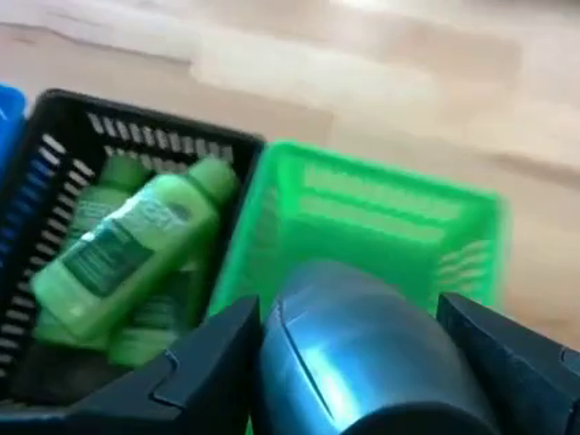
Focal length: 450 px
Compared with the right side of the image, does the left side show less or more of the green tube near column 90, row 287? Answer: more
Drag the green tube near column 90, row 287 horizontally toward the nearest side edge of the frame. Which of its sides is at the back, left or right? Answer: right
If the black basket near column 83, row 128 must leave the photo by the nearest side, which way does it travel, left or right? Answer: left
